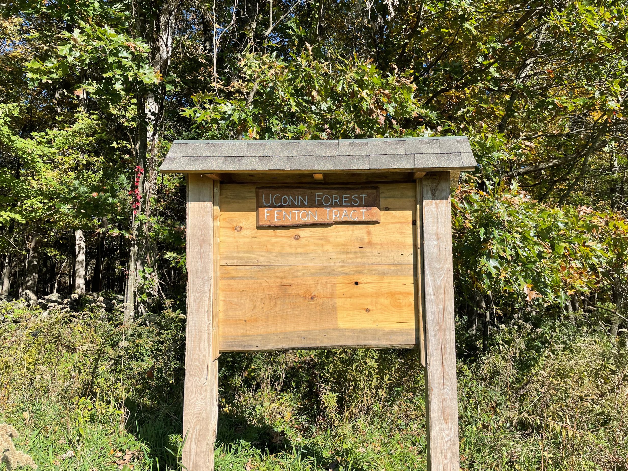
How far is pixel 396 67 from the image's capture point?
17.4 feet

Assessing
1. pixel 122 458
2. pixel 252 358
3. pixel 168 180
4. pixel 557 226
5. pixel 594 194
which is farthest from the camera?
pixel 594 194

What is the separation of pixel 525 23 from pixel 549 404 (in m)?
5.29

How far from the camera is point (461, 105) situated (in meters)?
6.27

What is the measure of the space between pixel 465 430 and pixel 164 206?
685 cm

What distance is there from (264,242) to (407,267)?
968 millimetres

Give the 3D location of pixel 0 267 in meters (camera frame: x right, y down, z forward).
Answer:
(-14.59, 1.51, 20.14)

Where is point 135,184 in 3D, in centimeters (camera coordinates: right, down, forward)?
(-283, -80, 689)

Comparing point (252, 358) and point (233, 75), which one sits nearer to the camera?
point (252, 358)

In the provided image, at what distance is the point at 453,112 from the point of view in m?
6.21

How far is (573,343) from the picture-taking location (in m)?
5.23

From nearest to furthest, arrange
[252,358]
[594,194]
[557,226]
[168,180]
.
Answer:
[557,226]
[252,358]
[168,180]
[594,194]

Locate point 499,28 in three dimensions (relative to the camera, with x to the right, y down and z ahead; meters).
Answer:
(2.83, -3.16, 6.65)

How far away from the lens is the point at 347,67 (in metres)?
5.02

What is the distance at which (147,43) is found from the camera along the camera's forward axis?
7063mm

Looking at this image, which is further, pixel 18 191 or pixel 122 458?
pixel 18 191

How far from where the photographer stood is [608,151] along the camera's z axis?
7.20 m

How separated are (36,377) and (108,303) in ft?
35.5

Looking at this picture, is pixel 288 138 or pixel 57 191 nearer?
pixel 288 138

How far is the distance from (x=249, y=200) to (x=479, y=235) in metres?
2.48

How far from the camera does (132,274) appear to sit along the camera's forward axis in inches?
273

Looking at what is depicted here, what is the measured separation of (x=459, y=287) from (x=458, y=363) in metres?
1.28

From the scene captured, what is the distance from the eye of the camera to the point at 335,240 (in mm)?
2902
